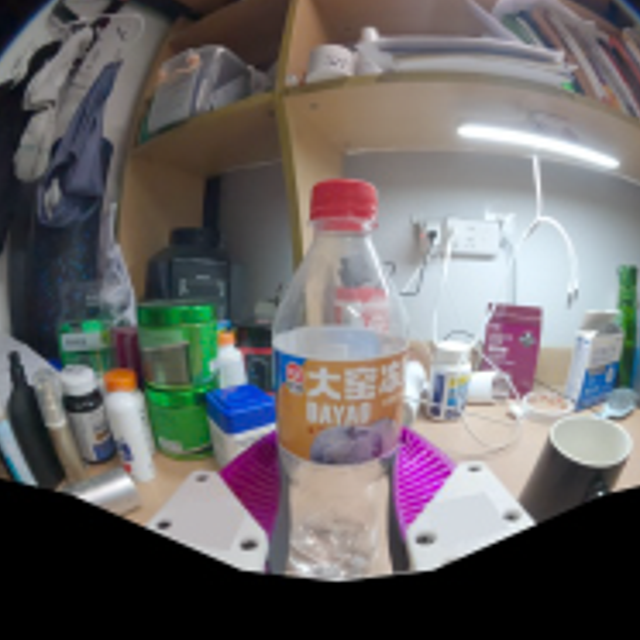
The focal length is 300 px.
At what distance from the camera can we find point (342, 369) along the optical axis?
0.090 meters

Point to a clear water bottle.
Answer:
[342, 390]

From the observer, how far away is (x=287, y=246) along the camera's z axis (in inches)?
30.21

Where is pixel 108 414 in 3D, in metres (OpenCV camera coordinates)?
(-0.215, 0.097, 0.234)

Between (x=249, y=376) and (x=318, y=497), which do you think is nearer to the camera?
(x=318, y=497)

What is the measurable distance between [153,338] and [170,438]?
0.117 metres

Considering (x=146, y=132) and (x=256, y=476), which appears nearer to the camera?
(x=256, y=476)

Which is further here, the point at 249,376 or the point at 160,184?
the point at 160,184

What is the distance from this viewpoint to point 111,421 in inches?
9.15

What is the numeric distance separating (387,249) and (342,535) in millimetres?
650

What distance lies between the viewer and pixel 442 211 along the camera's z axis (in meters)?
0.622

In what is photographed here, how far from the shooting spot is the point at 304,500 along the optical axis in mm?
104

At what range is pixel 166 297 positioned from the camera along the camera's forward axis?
0.483 m

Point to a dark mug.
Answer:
(579, 459)

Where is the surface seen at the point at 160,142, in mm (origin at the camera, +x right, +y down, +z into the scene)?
(-320, -338, 446)

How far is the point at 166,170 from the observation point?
584 mm

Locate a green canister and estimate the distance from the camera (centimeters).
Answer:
[180, 376], 29.0 centimeters

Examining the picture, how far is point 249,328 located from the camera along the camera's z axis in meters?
0.436

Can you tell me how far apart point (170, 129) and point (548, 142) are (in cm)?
64.4

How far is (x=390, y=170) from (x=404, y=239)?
175mm
